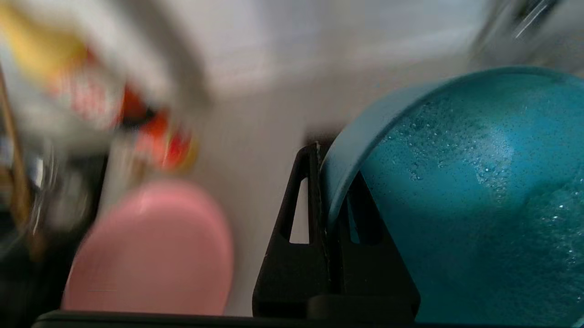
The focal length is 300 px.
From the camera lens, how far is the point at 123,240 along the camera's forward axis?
0.398m

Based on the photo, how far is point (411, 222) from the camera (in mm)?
184

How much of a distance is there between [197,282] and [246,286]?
0.201ft

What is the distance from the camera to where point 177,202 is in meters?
0.398

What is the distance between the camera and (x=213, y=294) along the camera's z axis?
33.7 cm

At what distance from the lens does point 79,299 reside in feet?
1.188

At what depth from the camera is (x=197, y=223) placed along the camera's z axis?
1.251ft

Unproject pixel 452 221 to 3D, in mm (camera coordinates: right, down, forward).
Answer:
(100, 35, 183)

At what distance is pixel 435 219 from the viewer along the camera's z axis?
0.605 ft

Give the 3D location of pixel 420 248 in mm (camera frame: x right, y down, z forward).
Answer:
(80, 51, 183)

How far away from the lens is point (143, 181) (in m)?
0.442

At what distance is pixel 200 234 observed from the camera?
375 mm

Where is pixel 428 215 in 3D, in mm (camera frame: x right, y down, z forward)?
(85, 31, 185)
